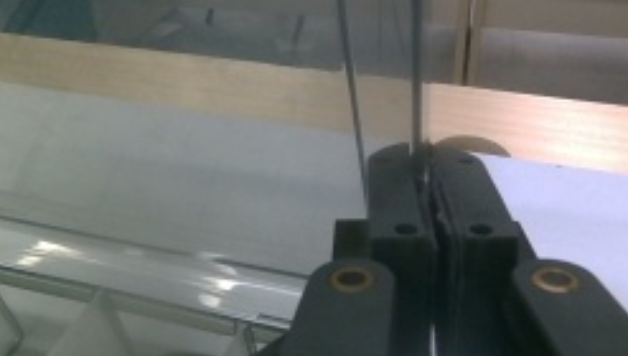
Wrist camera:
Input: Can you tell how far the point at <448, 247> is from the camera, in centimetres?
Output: about 7.8 centimetres
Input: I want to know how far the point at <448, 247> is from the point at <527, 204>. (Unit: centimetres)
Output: about 19.4 centimetres
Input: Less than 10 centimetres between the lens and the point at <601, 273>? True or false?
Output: false
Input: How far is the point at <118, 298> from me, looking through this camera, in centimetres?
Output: about 18.0 centimetres
